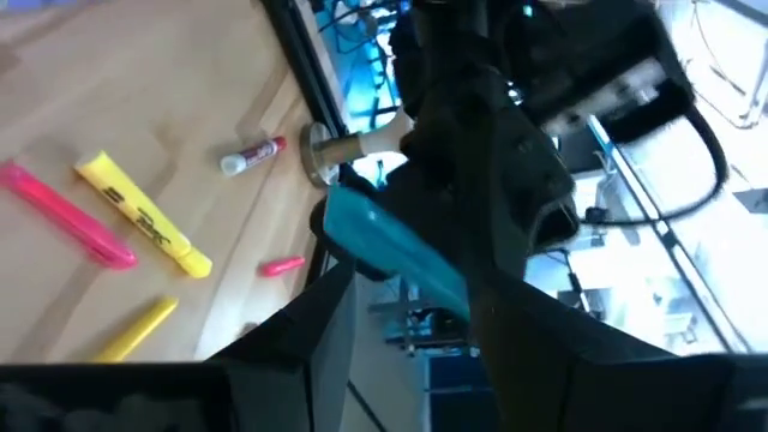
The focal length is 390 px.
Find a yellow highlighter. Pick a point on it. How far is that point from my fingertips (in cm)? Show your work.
Where the fingertips would meet: at (419, 279), depth: about 10.9 cm
Yellow highlighter: at (97, 168), depth: about 23.0 cm
Forward = object depth - fingertip depth = 23.0 - 10.9 = 12.1 cm
Right of the fingertips: about -18.0 cm
Down from the fingertips: about -4.5 cm
Distance = sqrt(forward^2 + right^2 + down^2) = sqrt(12.1^2 + (-18.0)^2 + (-4.5)^2) = 22.2 cm
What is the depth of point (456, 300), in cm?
13.8
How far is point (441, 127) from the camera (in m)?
0.188
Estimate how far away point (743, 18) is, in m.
2.850
